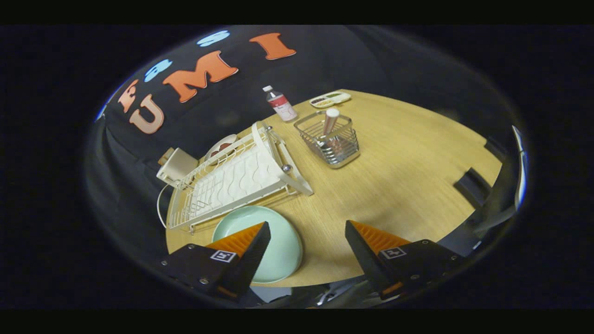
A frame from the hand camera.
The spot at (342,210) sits 23.8 centimeters from the camera.
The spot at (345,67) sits 56.2 centimeters from the camera.
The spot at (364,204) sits 23.0 centimeters from the camera.
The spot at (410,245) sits 7.2 centimeters from the camera.
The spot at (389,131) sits 32.6 centimeters from the camera.
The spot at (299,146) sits 40.6 centimeters from the camera.
